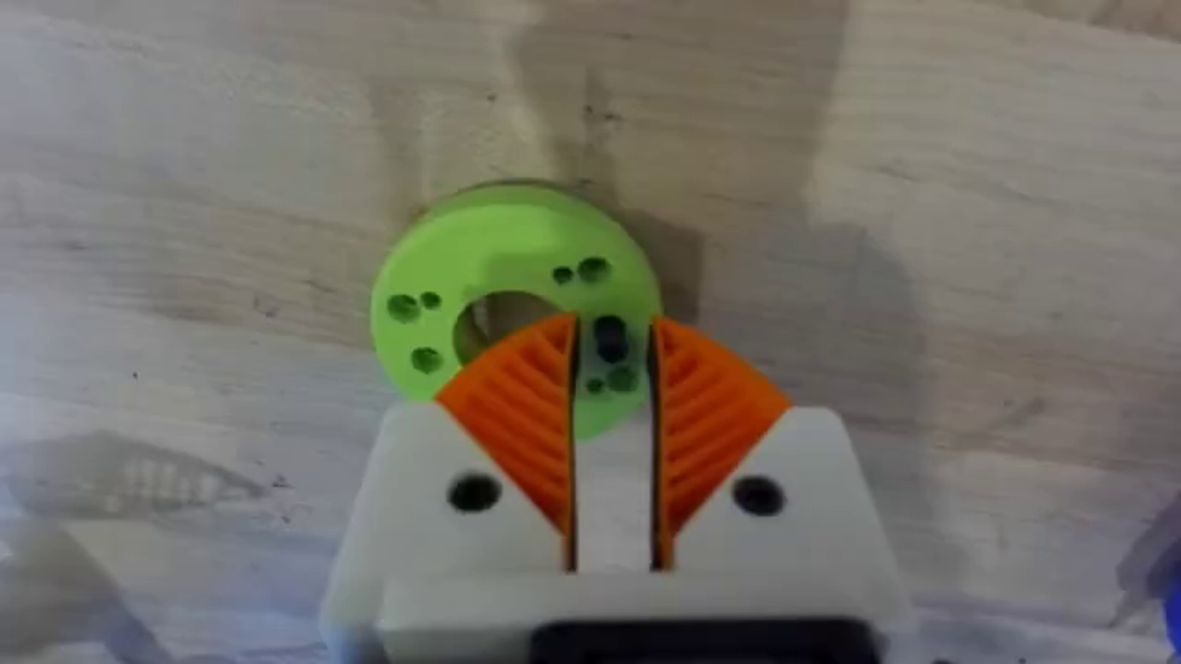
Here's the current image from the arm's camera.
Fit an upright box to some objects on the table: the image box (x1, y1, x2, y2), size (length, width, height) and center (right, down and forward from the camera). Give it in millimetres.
green plastic ring: [371, 184, 661, 439], [78, 55, 42], [-21, -12, 192] mm

